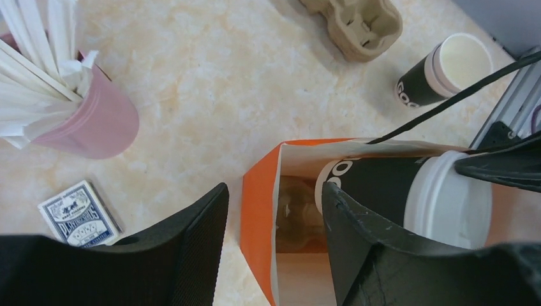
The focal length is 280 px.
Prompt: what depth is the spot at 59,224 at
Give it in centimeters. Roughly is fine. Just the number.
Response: 36

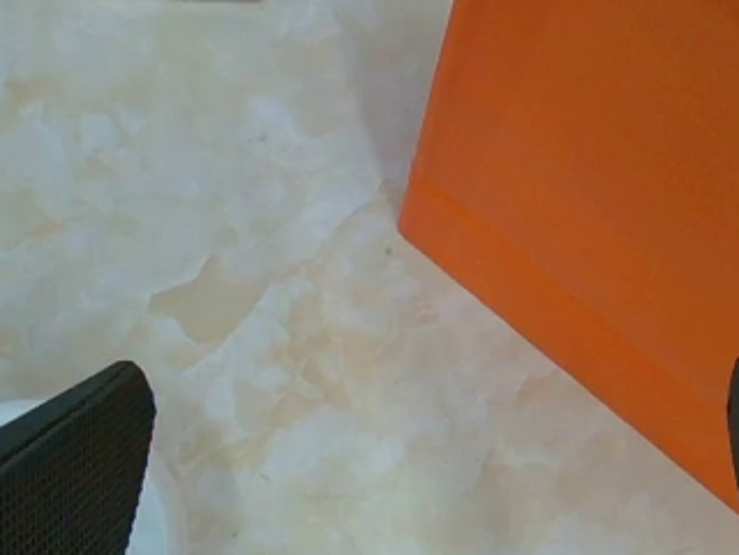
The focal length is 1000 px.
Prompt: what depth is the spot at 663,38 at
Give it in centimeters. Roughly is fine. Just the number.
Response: 18

